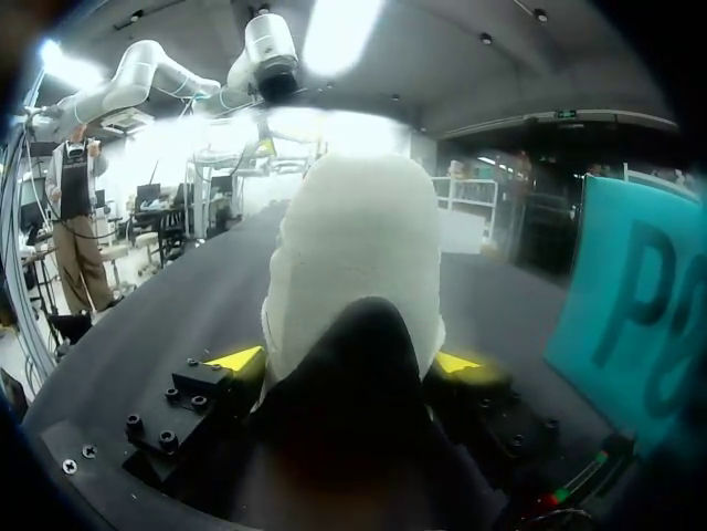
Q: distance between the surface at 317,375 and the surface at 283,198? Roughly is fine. 4.2 metres
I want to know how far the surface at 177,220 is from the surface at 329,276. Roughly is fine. 3.3 metres
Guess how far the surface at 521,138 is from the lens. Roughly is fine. 2.7 metres
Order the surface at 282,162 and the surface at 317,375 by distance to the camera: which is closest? The surface at 317,375
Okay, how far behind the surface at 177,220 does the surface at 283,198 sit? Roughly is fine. 1.5 metres
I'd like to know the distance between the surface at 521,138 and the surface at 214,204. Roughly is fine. 5.3 metres
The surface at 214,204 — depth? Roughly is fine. 3.2 metres
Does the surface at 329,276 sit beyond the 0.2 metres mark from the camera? No
